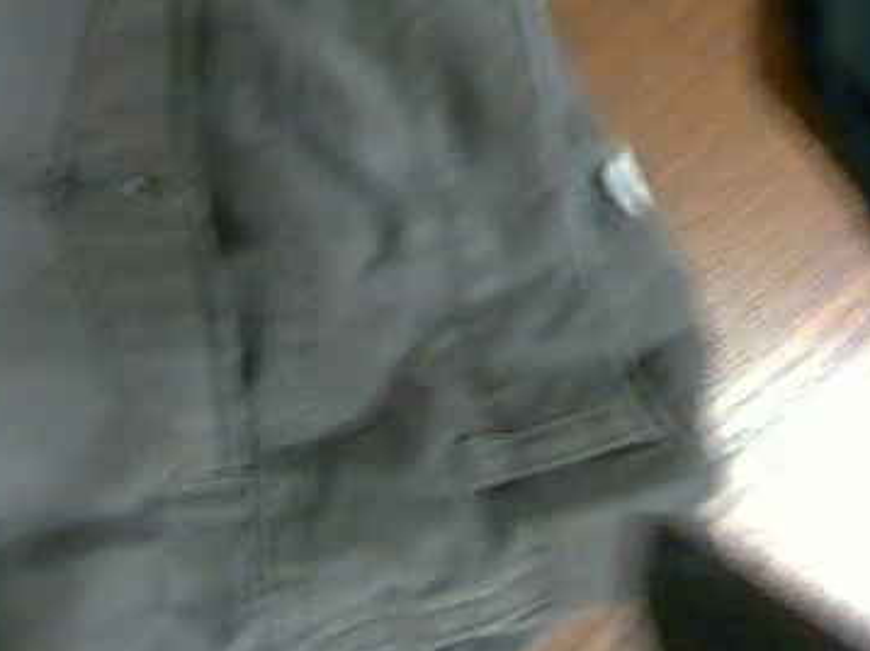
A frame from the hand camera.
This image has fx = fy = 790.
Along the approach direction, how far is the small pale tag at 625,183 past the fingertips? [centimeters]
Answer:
17.6 centimeters along the approach axis.
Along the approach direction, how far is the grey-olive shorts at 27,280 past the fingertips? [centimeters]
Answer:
13.2 centimeters along the approach axis.
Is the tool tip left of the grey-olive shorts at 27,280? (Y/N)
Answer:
N
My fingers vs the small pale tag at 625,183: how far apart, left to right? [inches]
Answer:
That's 3.9 inches to the right.
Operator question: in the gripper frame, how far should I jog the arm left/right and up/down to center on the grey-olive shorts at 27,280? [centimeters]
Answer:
Shift 8.4 centimeters to the left and 2.7 centimeters down.
